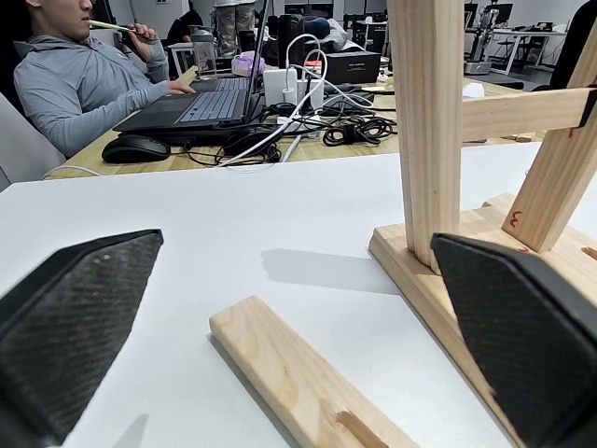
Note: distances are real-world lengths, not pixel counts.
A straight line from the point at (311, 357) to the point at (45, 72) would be 43.0 in long.
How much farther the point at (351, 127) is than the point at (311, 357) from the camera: 14.3 in.
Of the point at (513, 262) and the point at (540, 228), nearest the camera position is the point at (513, 262).
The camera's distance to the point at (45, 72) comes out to 31.1 in.
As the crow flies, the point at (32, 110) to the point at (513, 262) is 43.0 in.
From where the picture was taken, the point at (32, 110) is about 29.9 in away.
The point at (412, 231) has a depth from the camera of 8.8 in.
